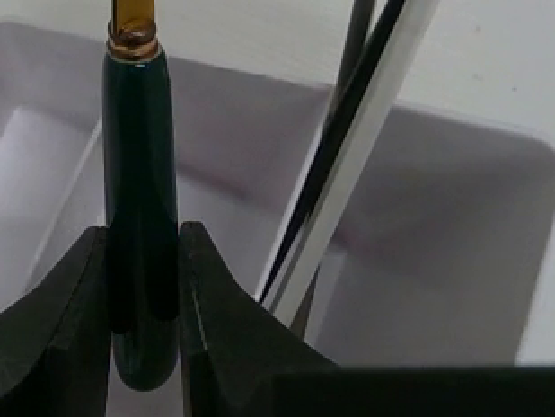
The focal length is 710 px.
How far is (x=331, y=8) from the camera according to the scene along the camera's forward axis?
30.1 cm

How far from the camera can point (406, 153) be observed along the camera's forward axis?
0.183 meters

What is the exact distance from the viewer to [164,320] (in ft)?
0.444

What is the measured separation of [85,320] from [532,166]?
106mm

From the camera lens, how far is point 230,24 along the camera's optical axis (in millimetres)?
289

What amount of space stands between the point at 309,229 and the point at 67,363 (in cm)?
9.5

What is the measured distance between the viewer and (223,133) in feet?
0.706

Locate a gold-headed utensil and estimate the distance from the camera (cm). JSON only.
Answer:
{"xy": [142, 200], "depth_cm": 12.0}

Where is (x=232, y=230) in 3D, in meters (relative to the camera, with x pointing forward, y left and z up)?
(0.270, 0.017, -0.008)

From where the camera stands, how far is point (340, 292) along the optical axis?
27.4 centimetres

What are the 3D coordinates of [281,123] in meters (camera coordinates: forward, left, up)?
(0.193, -0.001, 0.023)

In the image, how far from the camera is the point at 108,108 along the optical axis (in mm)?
112

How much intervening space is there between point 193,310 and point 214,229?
172mm

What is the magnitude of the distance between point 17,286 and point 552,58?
241 millimetres

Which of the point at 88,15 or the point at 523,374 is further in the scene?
the point at 88,15

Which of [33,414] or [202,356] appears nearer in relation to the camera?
[33,414]

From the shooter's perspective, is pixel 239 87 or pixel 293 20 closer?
pixel 239 87

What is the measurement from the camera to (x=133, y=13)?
10.6 cm
